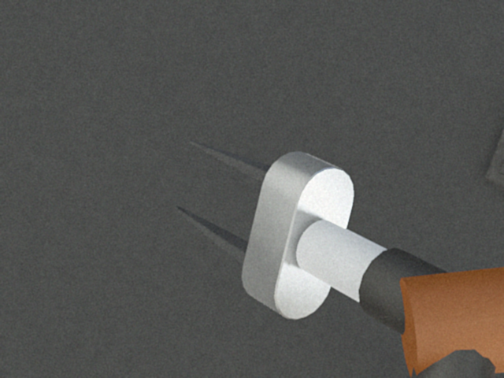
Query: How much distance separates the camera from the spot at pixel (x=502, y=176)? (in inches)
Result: 44.3 inches
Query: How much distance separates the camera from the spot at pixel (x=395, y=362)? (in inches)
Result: 43.9 inches
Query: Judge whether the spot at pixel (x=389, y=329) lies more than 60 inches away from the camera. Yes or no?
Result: No
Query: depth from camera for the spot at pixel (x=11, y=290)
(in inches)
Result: 44.2 inches
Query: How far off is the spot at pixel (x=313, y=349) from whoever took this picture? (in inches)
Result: 43.9 inches
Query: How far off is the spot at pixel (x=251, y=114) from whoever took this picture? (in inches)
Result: 45.3 inches
